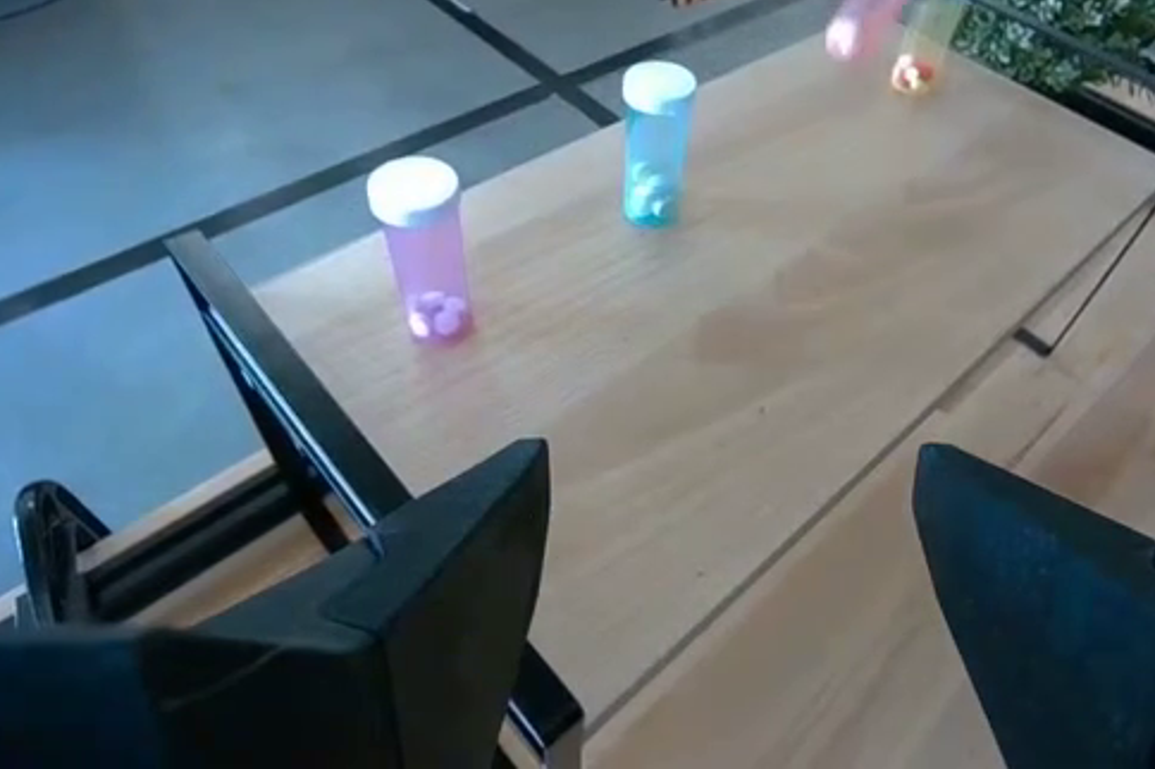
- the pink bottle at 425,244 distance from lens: 238 millimetres
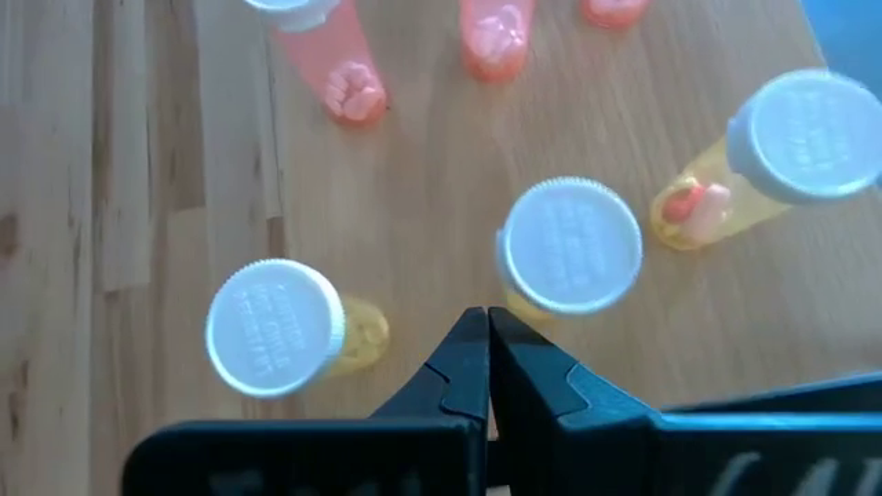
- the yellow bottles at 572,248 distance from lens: 85 millimetres
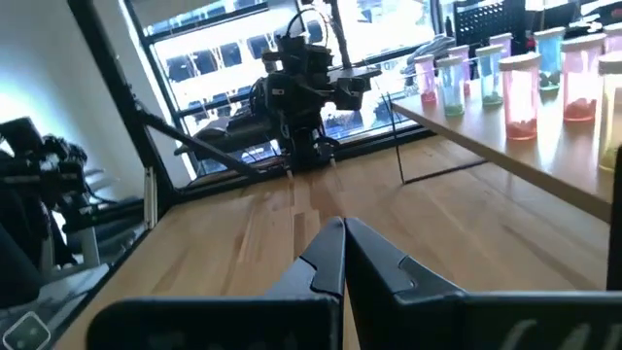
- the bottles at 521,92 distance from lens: 237 millimetres
